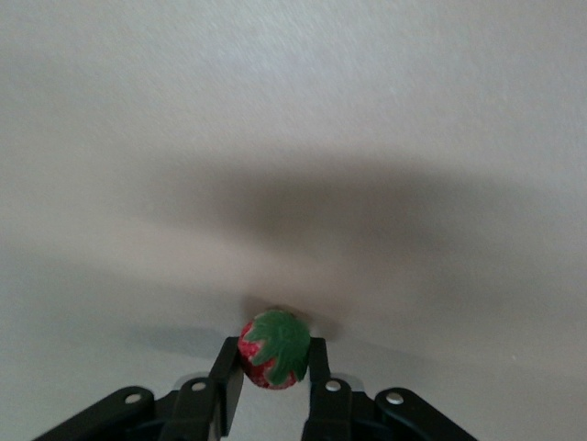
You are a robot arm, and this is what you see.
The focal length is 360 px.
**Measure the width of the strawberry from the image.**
Roughly 2.8 centimetres

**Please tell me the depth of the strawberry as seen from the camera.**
Roughly 13.6 centimetres

